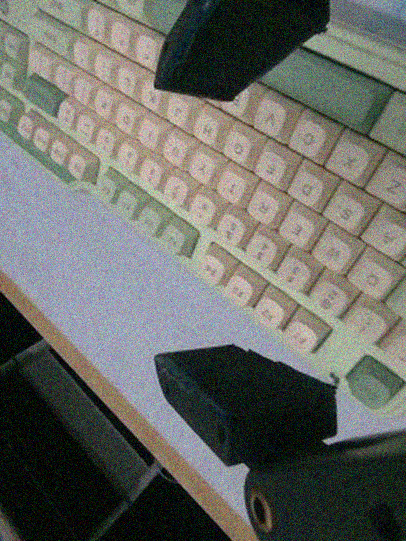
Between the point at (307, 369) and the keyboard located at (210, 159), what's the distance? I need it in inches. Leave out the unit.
5.7
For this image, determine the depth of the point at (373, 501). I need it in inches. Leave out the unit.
2.0
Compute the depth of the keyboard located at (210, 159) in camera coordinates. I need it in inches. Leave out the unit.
7.0
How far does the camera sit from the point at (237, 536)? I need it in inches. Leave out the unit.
16.2
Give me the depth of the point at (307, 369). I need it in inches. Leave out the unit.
9.4
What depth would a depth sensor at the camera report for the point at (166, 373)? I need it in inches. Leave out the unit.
4.0
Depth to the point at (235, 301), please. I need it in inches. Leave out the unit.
7.7
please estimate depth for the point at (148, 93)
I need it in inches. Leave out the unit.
7.2
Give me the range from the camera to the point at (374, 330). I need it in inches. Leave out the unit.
6.3
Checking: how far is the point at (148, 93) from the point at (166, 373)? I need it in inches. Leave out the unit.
5.8
